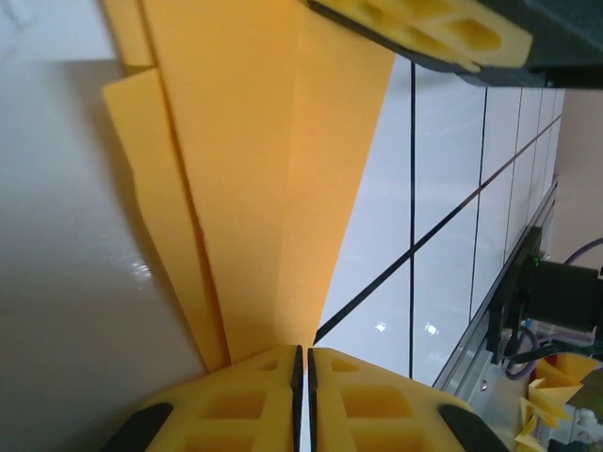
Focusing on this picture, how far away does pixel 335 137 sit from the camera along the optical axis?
0.331 ft

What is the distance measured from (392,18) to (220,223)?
52mm

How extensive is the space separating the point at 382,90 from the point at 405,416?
90mm

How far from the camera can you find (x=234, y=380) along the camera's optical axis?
73 mm

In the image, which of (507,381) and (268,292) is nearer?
(268,292)

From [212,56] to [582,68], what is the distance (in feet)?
0.228

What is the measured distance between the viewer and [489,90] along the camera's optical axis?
213mm

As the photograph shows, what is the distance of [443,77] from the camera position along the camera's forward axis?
156 mm

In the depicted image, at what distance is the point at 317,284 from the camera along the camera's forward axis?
105 millimetres

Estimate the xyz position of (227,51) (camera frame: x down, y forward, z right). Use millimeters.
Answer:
(-33, 69, -13)

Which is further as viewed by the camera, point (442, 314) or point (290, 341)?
point (442, 314)

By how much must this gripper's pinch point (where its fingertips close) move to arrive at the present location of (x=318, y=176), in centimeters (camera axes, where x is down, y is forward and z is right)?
(-4.8, 0.5, 0.4)

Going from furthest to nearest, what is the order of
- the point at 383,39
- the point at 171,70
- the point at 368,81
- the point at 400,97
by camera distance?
the point at 400,97 → the point at 368,81 → the point at 383,39 → the point at 171,70

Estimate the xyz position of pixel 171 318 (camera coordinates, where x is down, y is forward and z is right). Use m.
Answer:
(0.017, 0.071, -0.024)

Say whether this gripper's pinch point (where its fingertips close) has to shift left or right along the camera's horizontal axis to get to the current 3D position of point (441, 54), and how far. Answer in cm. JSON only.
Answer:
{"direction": "right", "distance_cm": 2.9}

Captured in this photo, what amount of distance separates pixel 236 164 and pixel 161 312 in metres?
0.032

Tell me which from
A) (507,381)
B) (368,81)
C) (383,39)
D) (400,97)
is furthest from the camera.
(507,381)

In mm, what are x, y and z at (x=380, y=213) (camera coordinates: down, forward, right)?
(-5, 130, 28)

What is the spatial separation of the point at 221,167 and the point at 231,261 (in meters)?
0.020

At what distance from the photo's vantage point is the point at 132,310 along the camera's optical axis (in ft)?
0.211

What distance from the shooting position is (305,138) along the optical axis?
0.301 ft

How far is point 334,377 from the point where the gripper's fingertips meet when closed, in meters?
0.021

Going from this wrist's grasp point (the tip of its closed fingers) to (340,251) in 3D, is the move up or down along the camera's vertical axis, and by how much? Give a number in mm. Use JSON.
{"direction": "up", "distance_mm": 27}

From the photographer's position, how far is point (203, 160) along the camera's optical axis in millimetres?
69

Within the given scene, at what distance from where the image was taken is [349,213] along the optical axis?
0.113 m

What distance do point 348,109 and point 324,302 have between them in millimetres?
55

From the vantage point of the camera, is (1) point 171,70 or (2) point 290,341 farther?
(2) point 290,341
